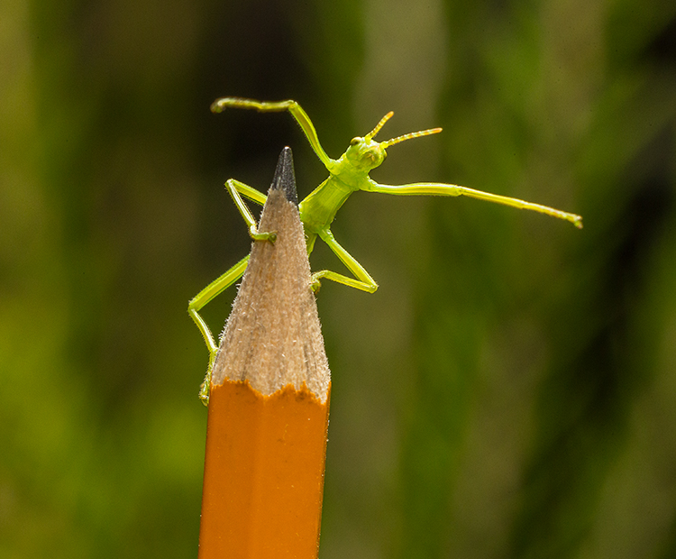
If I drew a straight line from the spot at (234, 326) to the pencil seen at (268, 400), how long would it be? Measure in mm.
5

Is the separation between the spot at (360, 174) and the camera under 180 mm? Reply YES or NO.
YES.

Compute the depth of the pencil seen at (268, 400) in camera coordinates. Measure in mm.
54

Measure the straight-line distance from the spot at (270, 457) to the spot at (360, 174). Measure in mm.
28

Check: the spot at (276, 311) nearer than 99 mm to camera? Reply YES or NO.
YES.

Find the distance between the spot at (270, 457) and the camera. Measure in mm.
53

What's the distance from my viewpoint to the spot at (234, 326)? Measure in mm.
55

